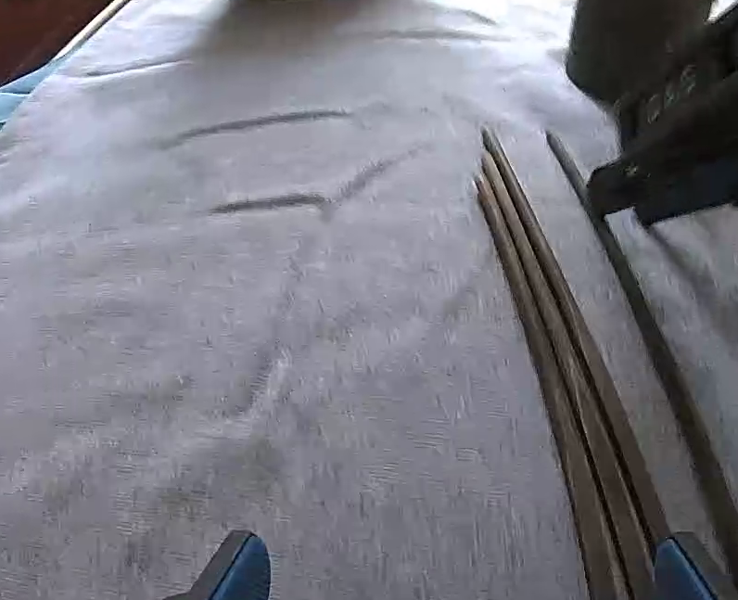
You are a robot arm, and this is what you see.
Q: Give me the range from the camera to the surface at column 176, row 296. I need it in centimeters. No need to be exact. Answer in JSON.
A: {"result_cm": 20}
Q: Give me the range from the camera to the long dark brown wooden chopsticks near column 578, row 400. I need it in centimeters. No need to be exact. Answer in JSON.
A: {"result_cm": 16}
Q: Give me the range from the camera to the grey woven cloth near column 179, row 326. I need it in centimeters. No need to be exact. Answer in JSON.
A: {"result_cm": 19}
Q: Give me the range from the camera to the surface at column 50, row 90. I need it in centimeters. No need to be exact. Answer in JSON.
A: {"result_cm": 35}
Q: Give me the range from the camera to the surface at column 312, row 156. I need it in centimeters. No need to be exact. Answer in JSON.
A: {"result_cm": 25}
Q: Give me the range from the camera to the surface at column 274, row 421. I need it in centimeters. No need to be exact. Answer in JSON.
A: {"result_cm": 16}
